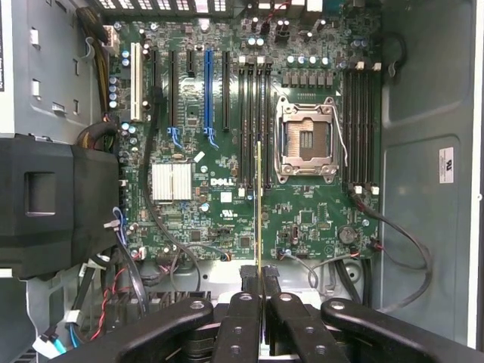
Prompt: Does a 0.6 metres opening suffice to grasp the green motherboard across its width? Yes or no?
Response: yes

Prompt: How much distance separates the camera from the green motherboard?
Response: roughly 0.353 metres

